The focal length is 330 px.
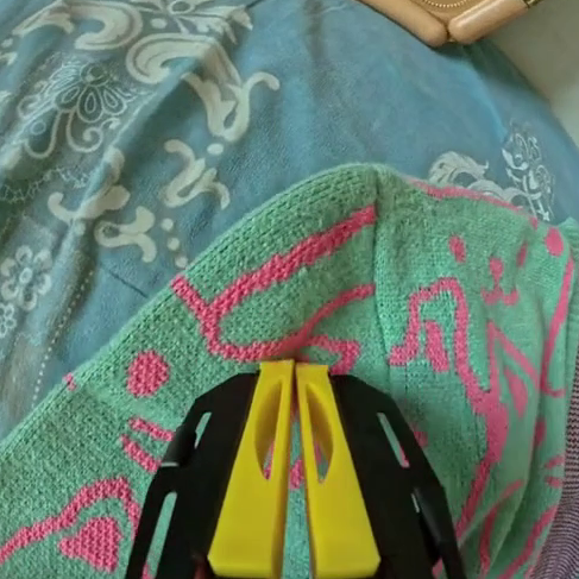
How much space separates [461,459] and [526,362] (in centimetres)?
11.9

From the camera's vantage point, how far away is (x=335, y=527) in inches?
2.32

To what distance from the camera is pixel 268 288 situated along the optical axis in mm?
168

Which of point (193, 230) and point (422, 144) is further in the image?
point (422, 144)

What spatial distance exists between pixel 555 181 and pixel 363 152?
1.071ft

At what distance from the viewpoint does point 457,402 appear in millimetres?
189

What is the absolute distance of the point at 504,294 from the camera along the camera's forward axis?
262 millimetres

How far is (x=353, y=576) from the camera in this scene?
0.049 m

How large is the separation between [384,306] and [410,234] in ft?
0.171

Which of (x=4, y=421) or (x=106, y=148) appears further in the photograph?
(x=106, y=148)

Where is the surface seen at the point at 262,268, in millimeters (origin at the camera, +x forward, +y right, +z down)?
(167, -13, -11)

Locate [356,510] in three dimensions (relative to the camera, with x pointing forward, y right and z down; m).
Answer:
(0.063, 0.015, 0.049)

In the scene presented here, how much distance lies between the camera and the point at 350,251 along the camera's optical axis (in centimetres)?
19.2

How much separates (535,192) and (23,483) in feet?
1.819

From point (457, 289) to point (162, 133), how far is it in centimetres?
22.4

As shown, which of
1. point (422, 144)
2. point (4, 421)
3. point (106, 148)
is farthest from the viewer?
point (422, 144)

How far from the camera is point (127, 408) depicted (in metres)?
0.161

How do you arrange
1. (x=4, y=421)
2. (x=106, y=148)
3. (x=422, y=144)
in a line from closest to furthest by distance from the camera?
1. (x=4, y=421)
2. (x=106, y=148)
3. (x=422, y=144)

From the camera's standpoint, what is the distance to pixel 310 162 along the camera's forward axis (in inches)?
9.50

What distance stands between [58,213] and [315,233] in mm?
160

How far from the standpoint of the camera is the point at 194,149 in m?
0.218

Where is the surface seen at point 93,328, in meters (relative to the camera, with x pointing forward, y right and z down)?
(0.177, -0.115, 0.018)

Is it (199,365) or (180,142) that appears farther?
(180,142)
